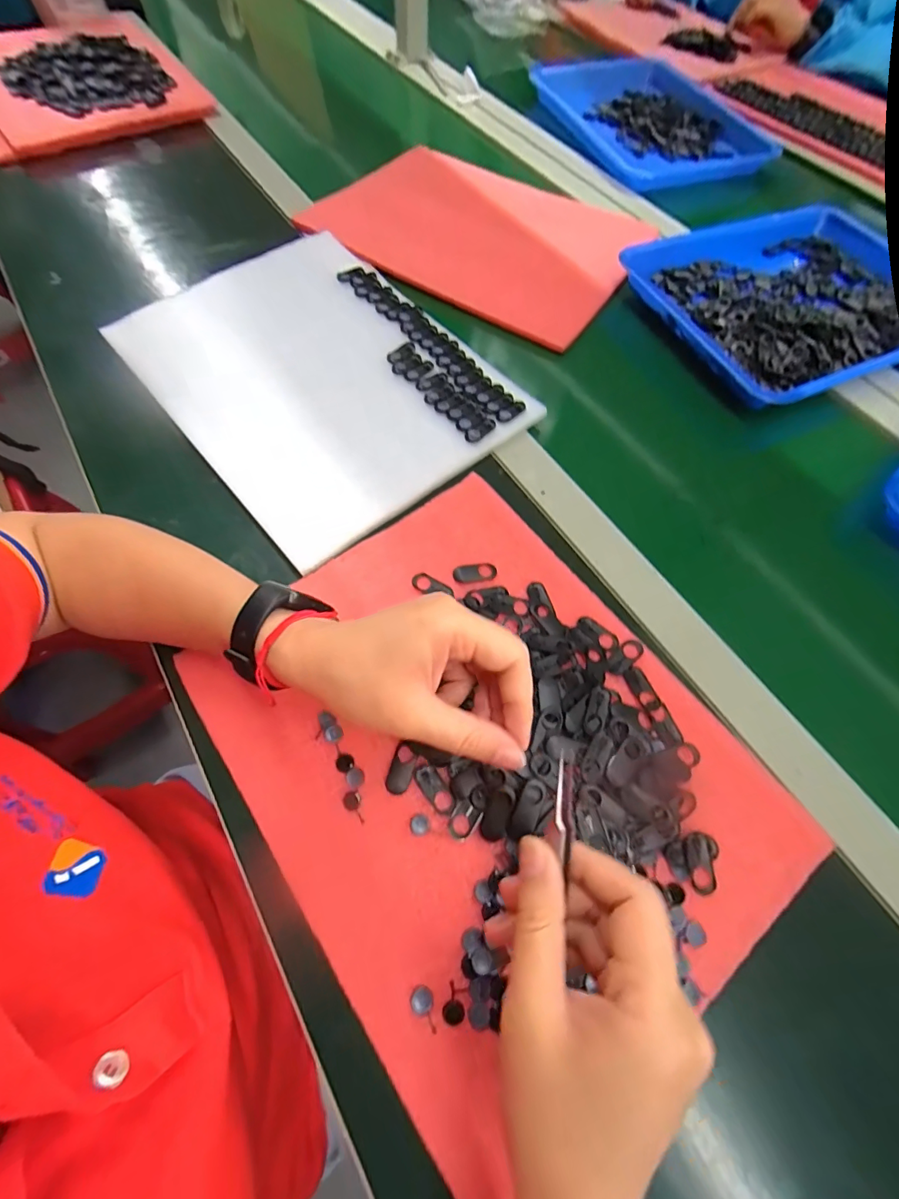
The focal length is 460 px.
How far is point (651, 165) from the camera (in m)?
0.70
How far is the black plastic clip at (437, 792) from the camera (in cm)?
27.7
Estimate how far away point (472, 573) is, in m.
0.34
